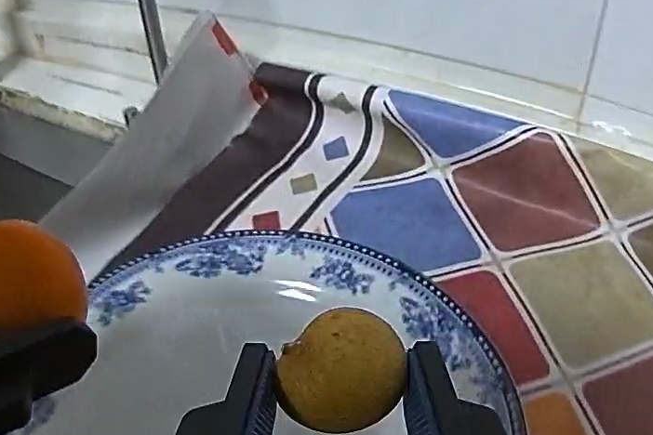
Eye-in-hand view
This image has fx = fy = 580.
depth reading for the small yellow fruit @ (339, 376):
10.8 centimeters
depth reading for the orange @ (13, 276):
12.1 centimeters
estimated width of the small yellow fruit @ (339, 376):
2.7 centimeters
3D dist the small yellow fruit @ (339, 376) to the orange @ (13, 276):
8.1 centimeters
